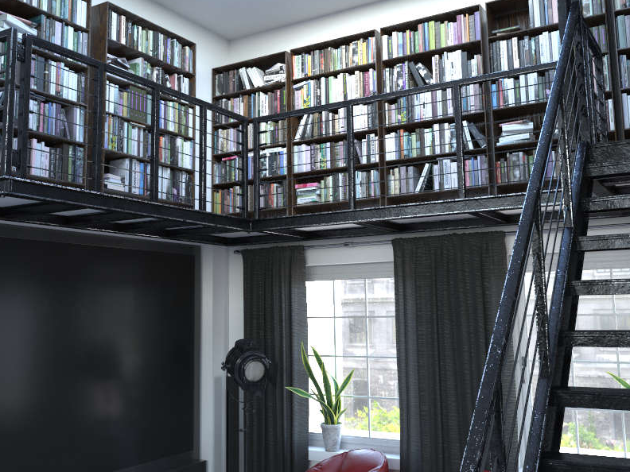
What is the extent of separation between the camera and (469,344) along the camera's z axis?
547 cm

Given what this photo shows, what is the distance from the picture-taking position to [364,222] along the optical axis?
512cm

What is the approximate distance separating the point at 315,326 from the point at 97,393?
1.99 m

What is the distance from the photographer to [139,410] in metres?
5.86

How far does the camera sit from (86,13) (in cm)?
512

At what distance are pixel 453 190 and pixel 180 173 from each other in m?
2.26

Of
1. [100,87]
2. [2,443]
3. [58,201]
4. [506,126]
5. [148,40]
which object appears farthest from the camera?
[148,40]

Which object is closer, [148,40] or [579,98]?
[579,98]

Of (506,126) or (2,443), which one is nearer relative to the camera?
(2,443)

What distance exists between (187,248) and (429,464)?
2.81 metres

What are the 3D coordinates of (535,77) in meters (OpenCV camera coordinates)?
(1.63, -1.18, 5.20)

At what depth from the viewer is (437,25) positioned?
5649 mm

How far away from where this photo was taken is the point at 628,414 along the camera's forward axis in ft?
16.7

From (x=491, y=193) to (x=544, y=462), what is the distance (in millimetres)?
3472

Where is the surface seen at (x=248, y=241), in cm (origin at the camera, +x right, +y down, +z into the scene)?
(-63, 6, 668)

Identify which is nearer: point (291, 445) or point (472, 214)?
point (472, 214)

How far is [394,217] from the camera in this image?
4.94m

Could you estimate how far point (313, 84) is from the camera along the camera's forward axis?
6.21 metres

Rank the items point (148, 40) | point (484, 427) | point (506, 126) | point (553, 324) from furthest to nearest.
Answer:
1. point (148, 40)
2. point (506, 126)
3. point (553, 324)
4. point (484, 427)

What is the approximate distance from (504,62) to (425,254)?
1621mm

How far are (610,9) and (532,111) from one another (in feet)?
3.00

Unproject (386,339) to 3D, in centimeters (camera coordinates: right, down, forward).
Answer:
(62, 89, 609)

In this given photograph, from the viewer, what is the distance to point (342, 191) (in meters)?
5.97
